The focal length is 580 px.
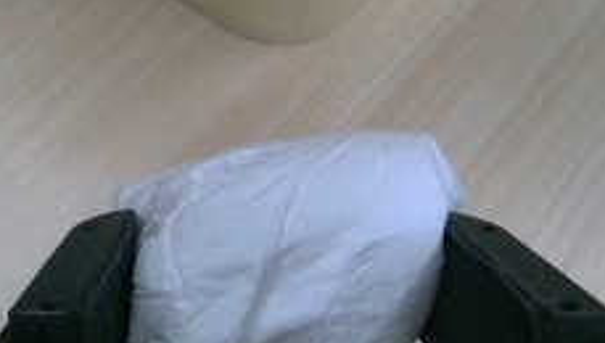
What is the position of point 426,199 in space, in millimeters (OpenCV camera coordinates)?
(20, 5, 96)

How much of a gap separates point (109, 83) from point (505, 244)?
10.9 cm

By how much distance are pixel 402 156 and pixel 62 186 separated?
85mm

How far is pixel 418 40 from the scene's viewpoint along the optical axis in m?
0.175

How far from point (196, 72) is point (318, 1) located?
0.037 m

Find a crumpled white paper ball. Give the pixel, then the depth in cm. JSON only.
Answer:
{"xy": [276, 307], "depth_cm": 8.5}

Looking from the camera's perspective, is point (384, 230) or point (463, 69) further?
point (463, 69)

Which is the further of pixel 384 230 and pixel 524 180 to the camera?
pixel 524 180

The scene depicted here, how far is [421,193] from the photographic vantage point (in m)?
0.096

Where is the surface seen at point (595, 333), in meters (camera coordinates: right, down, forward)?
(0.036, 0.020, 0.073)

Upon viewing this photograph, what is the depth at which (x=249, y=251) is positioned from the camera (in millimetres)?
86

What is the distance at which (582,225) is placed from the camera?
0.507 ft

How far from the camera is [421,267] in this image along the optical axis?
93mm

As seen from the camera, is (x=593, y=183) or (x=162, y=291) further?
(x=593, y=183)

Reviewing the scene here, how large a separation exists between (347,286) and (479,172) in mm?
81

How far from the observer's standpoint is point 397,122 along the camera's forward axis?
161mm

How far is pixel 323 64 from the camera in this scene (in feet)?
0.545

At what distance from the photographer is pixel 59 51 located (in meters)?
0.155
